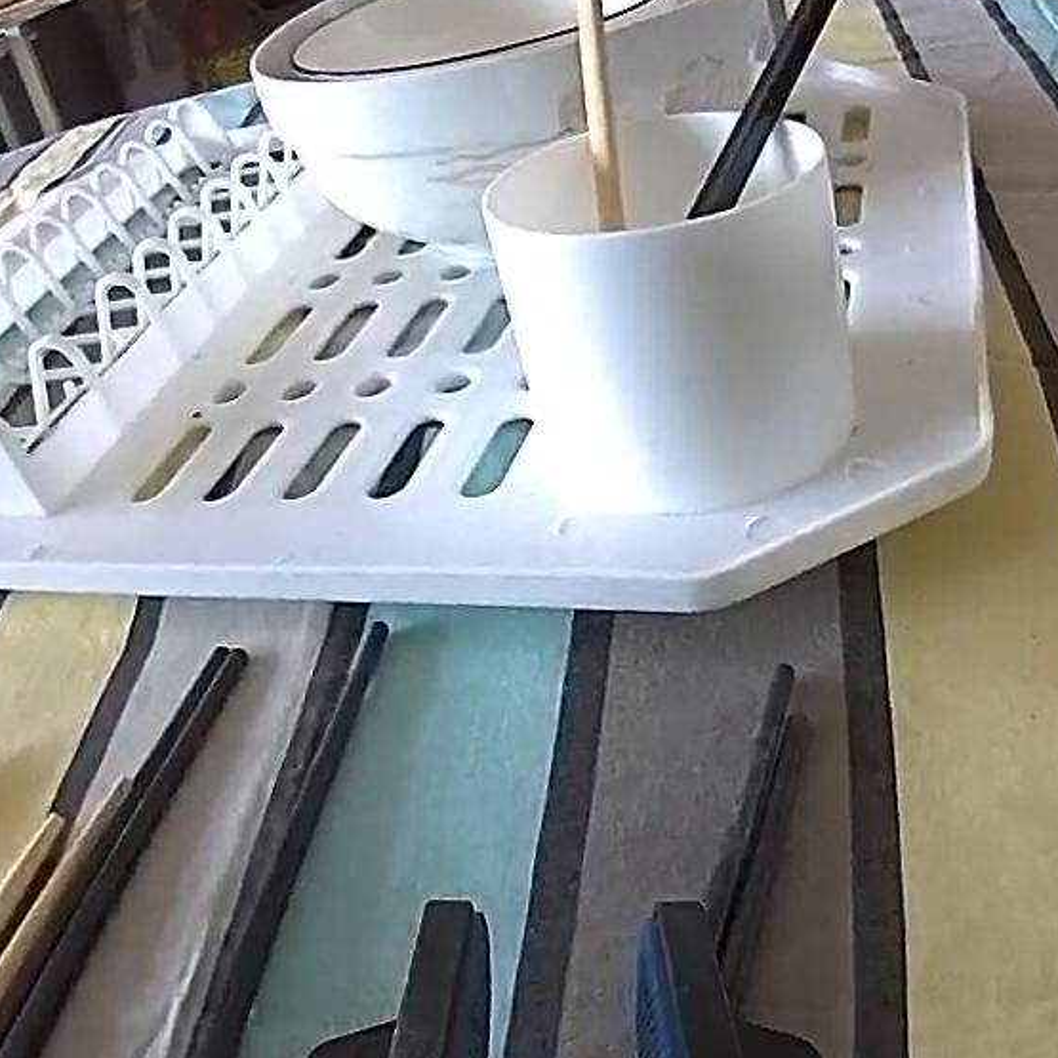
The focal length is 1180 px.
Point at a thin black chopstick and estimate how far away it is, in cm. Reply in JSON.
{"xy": [776, 84], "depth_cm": 21.6}
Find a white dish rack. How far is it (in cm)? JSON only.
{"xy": [174, 378], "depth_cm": 32.3}
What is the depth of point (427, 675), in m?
0.226
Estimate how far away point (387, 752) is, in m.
0.214
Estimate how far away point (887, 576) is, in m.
0.222
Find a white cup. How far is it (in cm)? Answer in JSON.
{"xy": [692, 368], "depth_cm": 20.6}
